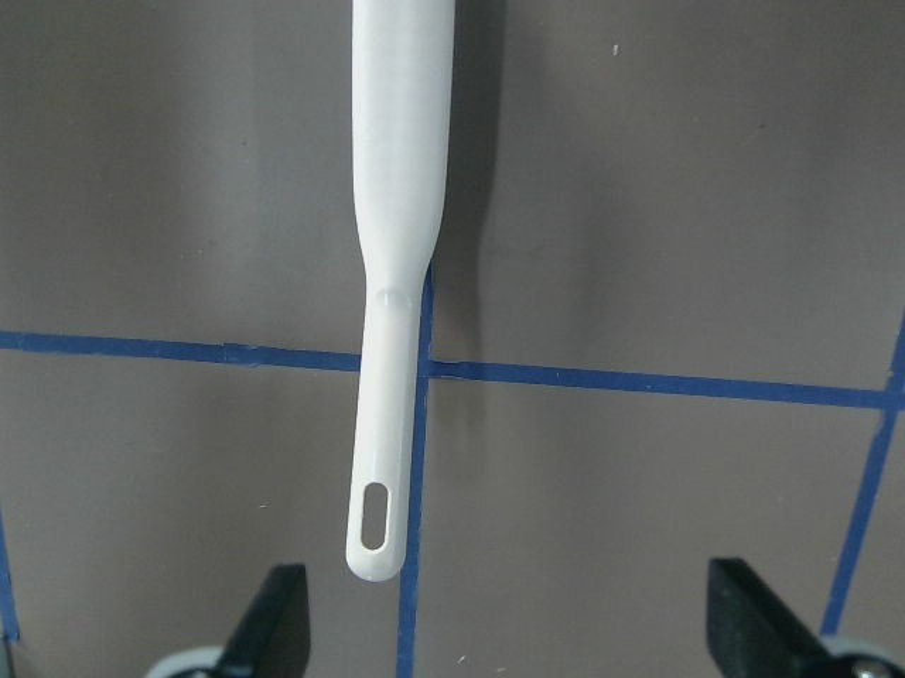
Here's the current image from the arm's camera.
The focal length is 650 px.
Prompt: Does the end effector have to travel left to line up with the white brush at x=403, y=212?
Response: Yep.

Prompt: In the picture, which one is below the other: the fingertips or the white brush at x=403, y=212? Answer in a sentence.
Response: In the picture, the fingertips are below the white brush at x=403, y=212.

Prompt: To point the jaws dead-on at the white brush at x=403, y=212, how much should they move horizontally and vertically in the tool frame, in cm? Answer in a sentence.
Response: Aligning the claw with the white brush at x=403, y=212 in gripper coordinates takes 3.3 cm left and 10.0 cm up.

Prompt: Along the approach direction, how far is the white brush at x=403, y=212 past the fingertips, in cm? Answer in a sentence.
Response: The approach-axis offset between the TCP and the white brush at x=403, y=212 is 11.2 cm.

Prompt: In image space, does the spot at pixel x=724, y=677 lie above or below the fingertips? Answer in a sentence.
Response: The spot at pixel x=724, y=677 appears below the fingertips in the picture.

